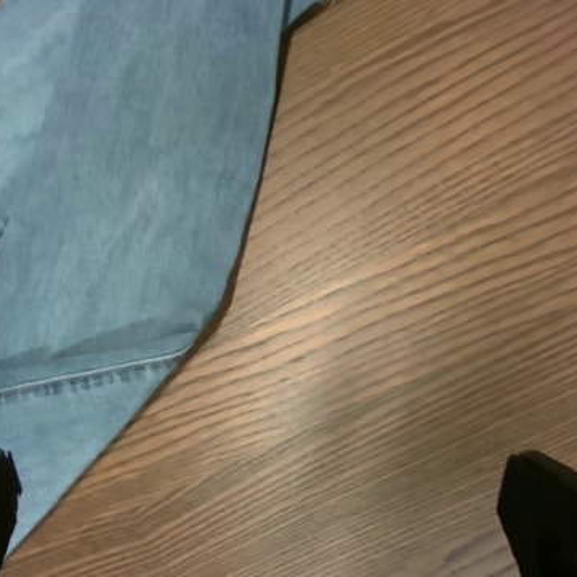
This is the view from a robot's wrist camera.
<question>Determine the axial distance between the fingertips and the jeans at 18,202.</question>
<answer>Roughly 29.8 cm.</answer>
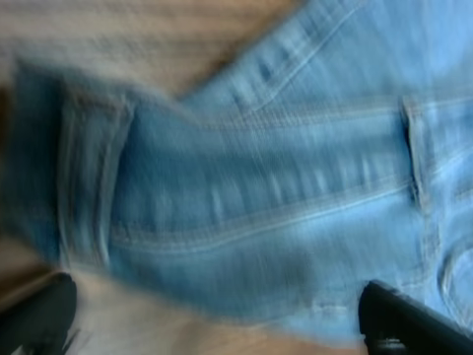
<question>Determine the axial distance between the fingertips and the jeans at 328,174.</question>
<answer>Roughly 7.3 cm.</answer>
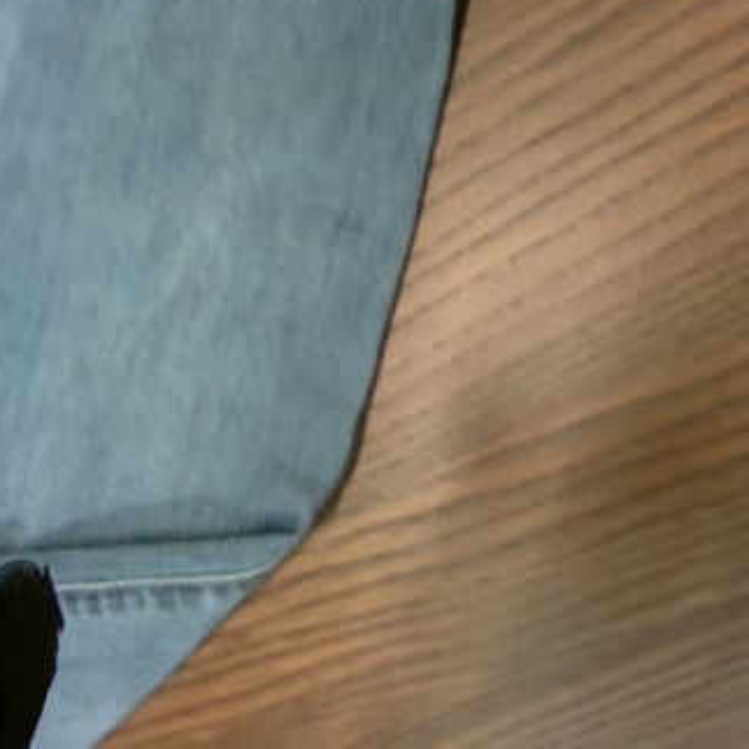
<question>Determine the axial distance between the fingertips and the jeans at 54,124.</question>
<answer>Roughly 21.9 cm.</answer>
